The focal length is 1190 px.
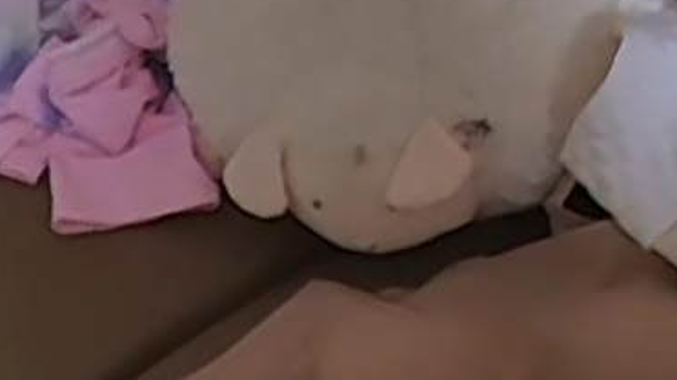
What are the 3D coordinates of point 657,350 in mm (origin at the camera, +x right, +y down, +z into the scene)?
(187, 94, 691)

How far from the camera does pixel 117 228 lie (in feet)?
2.770

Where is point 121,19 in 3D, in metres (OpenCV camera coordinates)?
(-0.163, -0.128, 0.901)

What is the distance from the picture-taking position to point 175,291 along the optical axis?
813mm

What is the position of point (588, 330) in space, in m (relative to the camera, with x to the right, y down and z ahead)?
(0.150, 0.084, 0.711)

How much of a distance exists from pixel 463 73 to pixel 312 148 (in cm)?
10.9

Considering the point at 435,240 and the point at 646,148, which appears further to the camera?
the point at 435,240

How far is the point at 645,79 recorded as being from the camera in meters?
0.711

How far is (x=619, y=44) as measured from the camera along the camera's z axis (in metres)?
0.712

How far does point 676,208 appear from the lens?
27.48 inches

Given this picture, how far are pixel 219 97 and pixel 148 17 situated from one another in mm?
132

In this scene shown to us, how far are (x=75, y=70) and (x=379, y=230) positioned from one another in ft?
0.832

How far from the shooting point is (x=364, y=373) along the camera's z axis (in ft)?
2.311

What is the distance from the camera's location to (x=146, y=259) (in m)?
0.828

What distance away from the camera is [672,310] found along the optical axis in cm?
69.8

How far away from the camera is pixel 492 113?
28.70 inches

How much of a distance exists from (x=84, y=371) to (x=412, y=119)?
0.281 metres

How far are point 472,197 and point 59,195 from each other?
29.7cm

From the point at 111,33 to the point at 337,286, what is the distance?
10.20 inches
